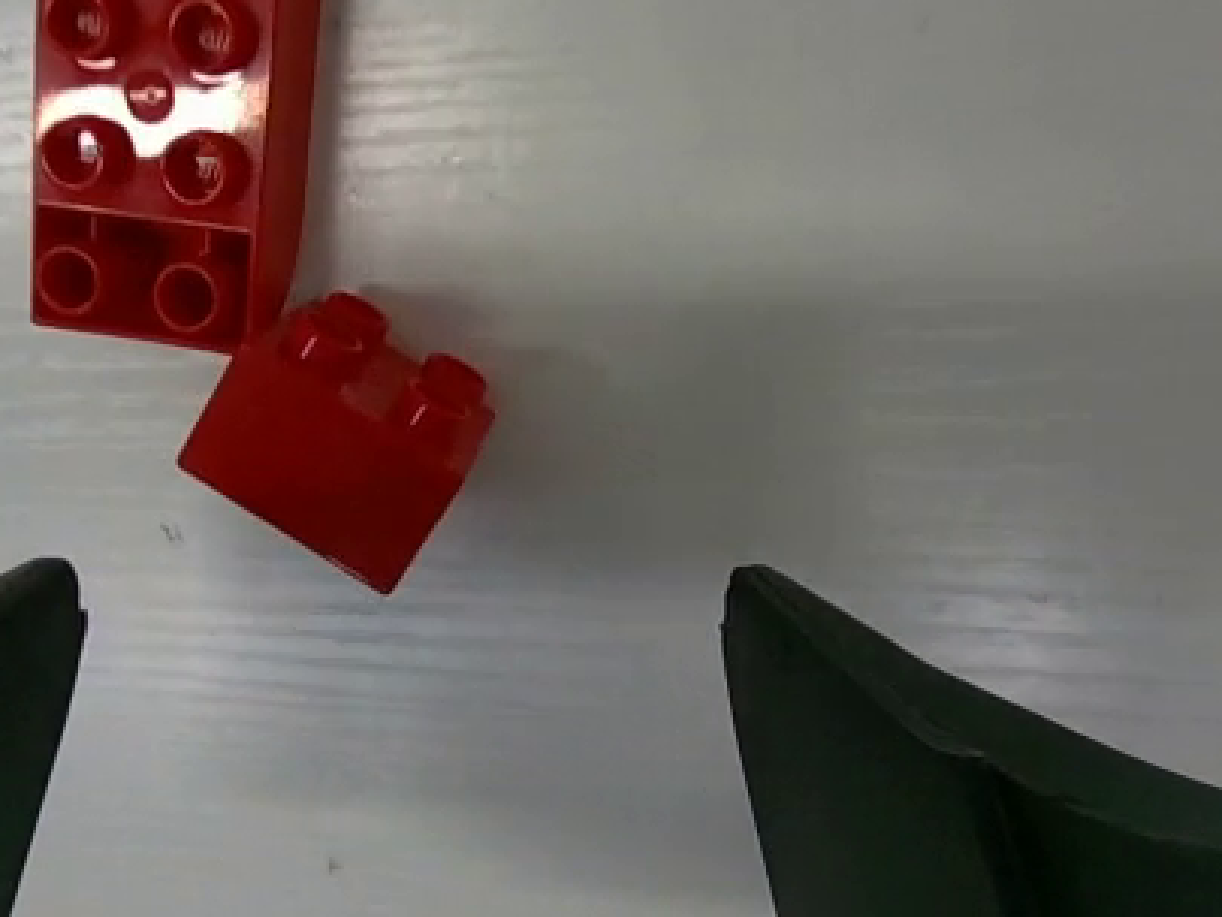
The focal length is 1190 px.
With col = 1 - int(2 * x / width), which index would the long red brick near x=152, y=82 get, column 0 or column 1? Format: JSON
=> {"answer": "column 1"}
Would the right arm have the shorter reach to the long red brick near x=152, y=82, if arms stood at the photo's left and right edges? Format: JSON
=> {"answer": "no"}
